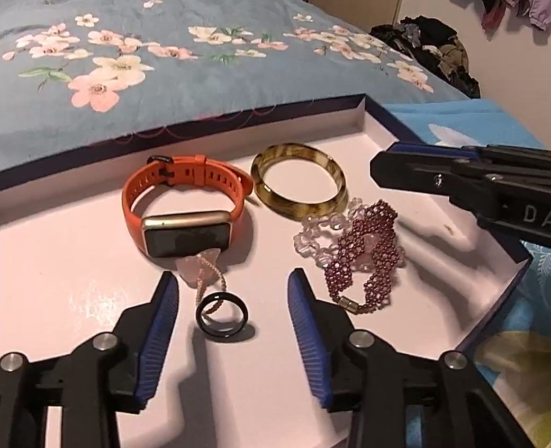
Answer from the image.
I'd like the distance from the camera to the spot at pixel (282, 11). Measure in inches. Digits only. 32.9
depth from camera for the spot at pixel (82, 126)
Measure in inches. Digits only. 12.1
depth of the spot at pixel (298, 73) relative to the spot at pixel (185, 106), how much more
Measure in inches. Digits only. 5.3
distance the spot at pixel (82, 126) and the spot at pixel (17, 426)
Measure in inches. Digits only. 13.7
The spot at pixel (1, 91): how much farther than the spot at pixel (503, 193), in inches? Digits only. 7.7
